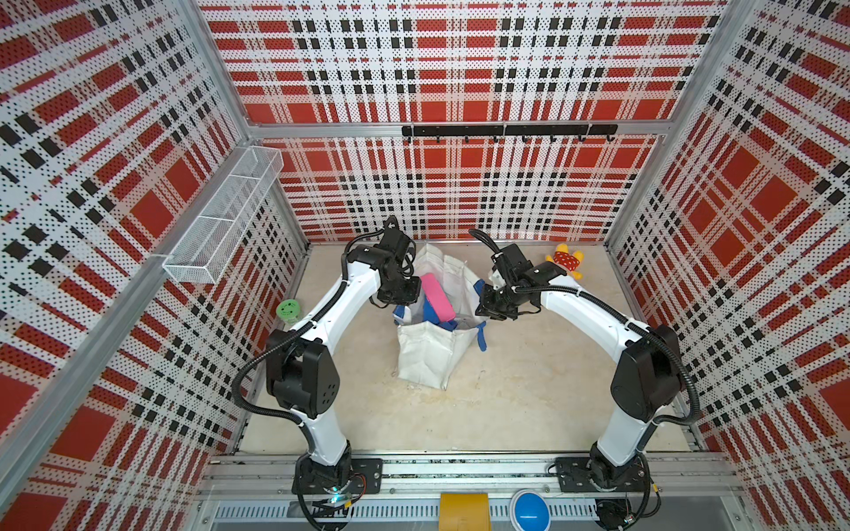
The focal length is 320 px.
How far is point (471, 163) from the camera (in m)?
1.03
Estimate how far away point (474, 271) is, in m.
0.86
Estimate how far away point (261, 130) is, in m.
0.91
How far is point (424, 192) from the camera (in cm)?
111.7
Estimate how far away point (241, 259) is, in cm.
90.9
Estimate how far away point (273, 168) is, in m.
0.84
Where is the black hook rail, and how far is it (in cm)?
(517, 132), 92.6 cm
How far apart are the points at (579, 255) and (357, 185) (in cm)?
79.3
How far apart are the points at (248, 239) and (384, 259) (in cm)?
56.4
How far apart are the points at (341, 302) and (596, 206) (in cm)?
98.9
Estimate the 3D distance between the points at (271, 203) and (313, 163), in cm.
20.7
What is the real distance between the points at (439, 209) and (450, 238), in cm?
14.3
